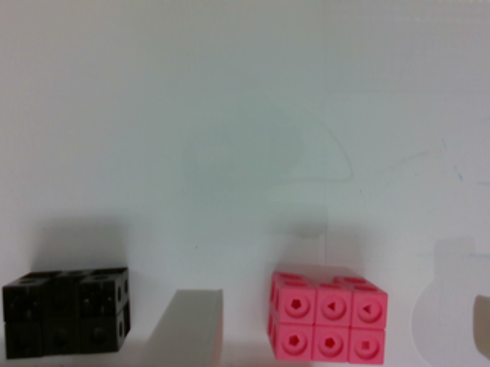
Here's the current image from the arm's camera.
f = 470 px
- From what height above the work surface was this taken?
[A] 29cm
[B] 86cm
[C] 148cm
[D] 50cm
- A
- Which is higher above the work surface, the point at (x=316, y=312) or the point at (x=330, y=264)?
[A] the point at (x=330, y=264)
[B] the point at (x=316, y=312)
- B
